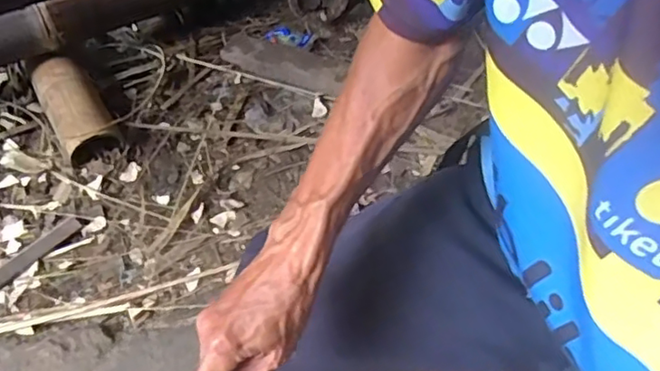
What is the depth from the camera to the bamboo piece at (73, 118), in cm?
86.1
